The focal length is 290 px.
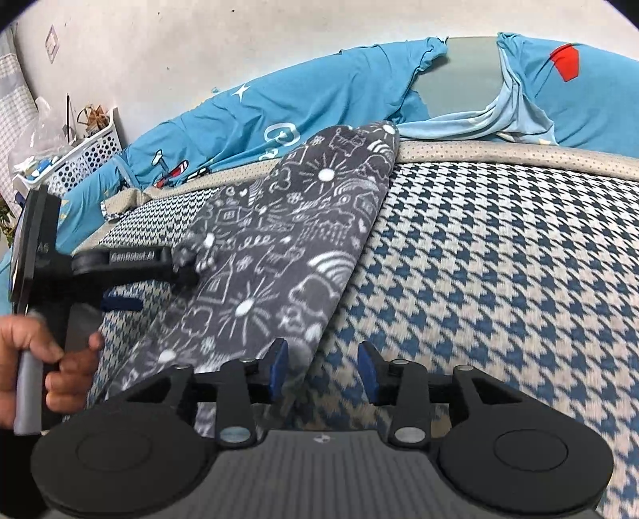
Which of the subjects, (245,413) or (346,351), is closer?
(245,413)

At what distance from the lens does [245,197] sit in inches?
13.04

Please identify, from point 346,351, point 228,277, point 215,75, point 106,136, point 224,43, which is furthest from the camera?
point 106,136

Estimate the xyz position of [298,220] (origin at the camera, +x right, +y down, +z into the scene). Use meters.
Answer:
(-0.020, -0.051, 0.265)

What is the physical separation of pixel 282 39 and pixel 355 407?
0.59 meters

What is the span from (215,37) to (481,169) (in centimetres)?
59.2

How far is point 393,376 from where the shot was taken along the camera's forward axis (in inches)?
3.76

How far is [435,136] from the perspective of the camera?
0.34m

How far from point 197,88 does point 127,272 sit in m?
0.62

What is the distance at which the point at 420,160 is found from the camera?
1.167ft

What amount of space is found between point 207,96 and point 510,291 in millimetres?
724

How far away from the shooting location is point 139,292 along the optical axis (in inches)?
14.64

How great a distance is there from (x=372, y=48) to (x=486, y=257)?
0.35 metres

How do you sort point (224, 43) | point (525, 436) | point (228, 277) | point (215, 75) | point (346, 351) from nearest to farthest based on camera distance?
point (525, 436)
point (346, 351)
point (228, 277)
point (224, 43)
point (215, 75)

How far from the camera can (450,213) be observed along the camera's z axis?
0.27 m

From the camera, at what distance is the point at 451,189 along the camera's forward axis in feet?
0.96

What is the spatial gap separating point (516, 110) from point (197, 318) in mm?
426

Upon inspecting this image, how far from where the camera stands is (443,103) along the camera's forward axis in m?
0.33

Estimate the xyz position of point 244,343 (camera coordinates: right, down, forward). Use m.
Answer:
(-0.051, 0.044, 0.191)

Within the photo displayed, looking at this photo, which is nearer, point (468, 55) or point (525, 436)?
point (525, 436)

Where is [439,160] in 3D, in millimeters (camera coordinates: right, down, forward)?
(152, -151, 343)

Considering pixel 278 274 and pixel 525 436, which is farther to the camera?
pixel 278 274

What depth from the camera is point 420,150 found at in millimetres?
351
